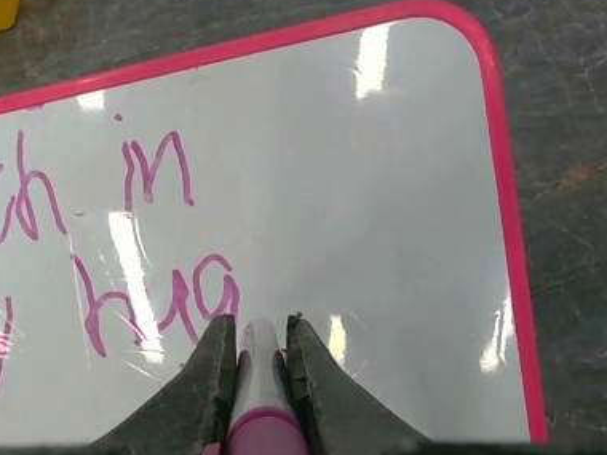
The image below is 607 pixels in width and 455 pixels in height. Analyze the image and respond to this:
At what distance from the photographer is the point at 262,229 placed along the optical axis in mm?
221

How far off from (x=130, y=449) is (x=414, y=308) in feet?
0.51

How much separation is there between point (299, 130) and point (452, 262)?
0.226 feet

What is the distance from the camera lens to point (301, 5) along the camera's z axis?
46.5 centimetres

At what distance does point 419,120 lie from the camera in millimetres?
210

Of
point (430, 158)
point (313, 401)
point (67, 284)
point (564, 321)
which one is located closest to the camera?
point (313, 401)

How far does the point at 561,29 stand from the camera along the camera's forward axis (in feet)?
1.36

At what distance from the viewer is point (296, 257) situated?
221mm

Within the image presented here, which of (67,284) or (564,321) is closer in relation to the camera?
(67,284)

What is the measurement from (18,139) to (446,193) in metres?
0.15

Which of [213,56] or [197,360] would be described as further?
[213,56]

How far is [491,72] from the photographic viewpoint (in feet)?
0.68

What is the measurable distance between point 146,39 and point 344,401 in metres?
0.44

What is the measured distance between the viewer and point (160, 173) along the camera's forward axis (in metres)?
0.22

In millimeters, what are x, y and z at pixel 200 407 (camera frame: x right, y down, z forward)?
(-15, 27, 91)

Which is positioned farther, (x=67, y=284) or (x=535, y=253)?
(x=535, y=253)

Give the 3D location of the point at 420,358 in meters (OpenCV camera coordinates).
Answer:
(0.041, 0.046, 0.221)

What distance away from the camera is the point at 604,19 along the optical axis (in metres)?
0.41

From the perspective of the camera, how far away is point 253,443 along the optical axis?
0.09 m

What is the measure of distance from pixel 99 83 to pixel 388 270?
0.12 m

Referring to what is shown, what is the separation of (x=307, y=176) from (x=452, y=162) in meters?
0.05

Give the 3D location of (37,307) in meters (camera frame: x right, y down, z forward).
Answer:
(-0.103, 0.031, 0.235)

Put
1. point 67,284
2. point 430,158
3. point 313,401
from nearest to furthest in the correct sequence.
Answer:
point 313,401 < point 430,158 < point 67,284
